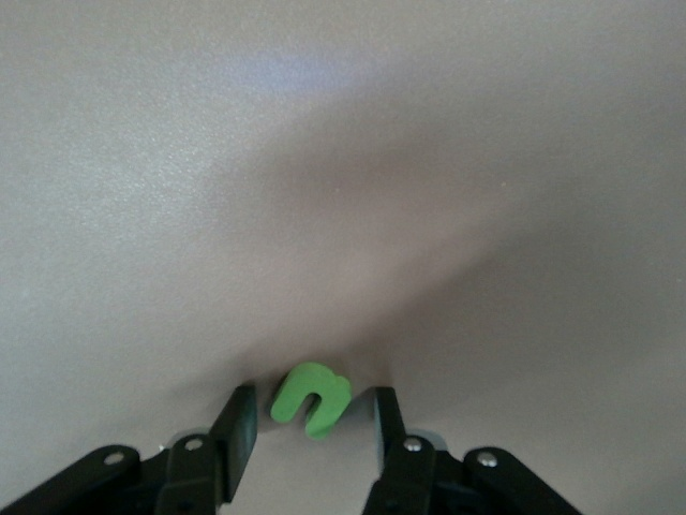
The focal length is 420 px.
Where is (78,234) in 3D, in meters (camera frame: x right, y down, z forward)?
(-0.091, -0.008, 0.140)

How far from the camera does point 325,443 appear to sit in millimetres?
161

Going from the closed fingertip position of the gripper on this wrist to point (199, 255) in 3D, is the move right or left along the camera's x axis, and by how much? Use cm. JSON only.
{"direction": "left", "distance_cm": 3.9}

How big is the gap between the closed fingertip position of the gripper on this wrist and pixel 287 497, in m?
0.039

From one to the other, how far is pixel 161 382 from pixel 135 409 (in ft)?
0.052

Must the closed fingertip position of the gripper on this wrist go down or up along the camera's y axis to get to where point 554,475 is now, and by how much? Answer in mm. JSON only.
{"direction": "down", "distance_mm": 28}

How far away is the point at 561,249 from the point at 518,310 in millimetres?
26

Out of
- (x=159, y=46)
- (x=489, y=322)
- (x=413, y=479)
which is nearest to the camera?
(x=413, y=479)

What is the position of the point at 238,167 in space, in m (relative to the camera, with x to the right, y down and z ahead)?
(-0.035, -0.030, 0.136)

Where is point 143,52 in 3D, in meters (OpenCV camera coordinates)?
(-0.063, -0.064, 0.127)

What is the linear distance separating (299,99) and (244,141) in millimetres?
22

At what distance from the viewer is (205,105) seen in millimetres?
131

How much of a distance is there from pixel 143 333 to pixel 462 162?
0.127 m

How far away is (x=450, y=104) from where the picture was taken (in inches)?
5.21

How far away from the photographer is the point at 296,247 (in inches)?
5.60

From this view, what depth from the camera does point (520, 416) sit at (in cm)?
15.9

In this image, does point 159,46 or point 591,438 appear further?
point 591,438

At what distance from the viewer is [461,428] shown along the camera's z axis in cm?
16.0

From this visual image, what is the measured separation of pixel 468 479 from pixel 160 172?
0.424 feet

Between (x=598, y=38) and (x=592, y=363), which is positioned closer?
(x=598, y=38)

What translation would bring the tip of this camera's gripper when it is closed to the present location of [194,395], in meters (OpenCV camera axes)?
(-0.046, -0.009, -0.009)

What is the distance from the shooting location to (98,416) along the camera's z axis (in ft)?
0.513

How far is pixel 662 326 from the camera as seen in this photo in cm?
15.2

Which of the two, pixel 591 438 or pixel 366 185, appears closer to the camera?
pixel 366 185

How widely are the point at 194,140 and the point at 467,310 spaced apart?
110 millimetres

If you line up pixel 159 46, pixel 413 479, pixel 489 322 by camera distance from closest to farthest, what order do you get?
pixel 413 479
pixel 159 46
pixel 489 322

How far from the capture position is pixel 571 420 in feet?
0.526
